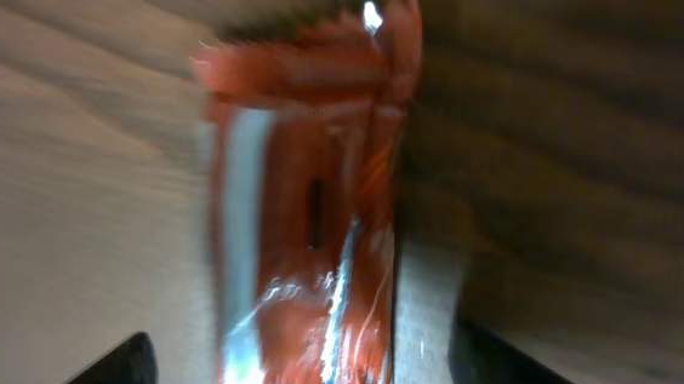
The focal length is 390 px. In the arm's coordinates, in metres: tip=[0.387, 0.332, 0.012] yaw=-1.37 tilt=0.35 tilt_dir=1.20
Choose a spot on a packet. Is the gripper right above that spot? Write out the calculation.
Packet: pixel (313, 91)
Where the gripper would land: (298, 348)
Error right in the picture ≈ 0.003 m
Error up in the picture ≈ 0.063 m
Picture right, in the arm's axes = (cos(yaw), sin(yaw)) = (cos(-1.37), sin(-1.37)) = (0.199, -0.980)
Picture up, in the arm's axes = (-sin(yaw), cos(yaw)) = (0.980, 0.199)
Move = error right × picture right + error up × picture up = 0.003 × (0.199, -0.980) + 0.063 × (0.980, 0.199) = (0.062, 0.010) m
Target = tip + move = (0.387, 0.332) + (0.062, 0.010) = (0.449, 0.342) m
Length of the move = √(0.062² + 0.010²) = 0.063 m
Lined up (within 0.02 m)? 0.063 ≥ 0.02, so no
